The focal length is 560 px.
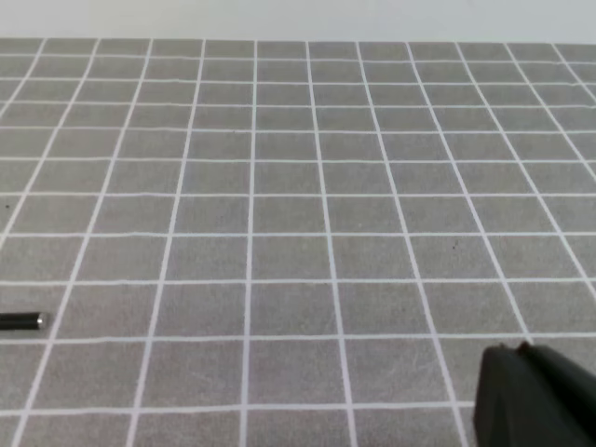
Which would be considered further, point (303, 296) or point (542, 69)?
point (542, 69)

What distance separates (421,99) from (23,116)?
35.9cm

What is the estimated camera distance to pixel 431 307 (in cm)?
34.7

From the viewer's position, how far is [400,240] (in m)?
0.393

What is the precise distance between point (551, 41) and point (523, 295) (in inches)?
16.73

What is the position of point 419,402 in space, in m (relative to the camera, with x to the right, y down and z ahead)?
(0.068, 0.085, 0.296)

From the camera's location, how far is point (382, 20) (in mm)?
620

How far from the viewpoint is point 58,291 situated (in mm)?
336

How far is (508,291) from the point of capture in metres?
0.362

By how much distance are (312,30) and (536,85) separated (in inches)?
9.54

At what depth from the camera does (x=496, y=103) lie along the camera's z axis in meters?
0.550

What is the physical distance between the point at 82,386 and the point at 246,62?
0.394m

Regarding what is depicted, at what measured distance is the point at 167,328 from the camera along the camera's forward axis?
321 millimetres

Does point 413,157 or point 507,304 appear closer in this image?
point 507,304

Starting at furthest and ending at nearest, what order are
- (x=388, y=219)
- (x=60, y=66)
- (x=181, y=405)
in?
(x=60, y=66) > (x=388, y=219) > (x=181, y=405)

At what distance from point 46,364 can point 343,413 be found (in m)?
0.156

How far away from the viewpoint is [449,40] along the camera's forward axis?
25.38 inches

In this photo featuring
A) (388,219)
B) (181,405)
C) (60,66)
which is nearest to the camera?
(181,405)

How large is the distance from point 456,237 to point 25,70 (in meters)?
0.420

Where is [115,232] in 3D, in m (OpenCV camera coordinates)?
(-0.115, -0.005, 0.378)

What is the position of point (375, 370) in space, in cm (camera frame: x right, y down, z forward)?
(4.8, 7.1, 30.9)

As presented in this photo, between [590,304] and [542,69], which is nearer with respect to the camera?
[590,304]

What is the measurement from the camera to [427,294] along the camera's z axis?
1.164 feet
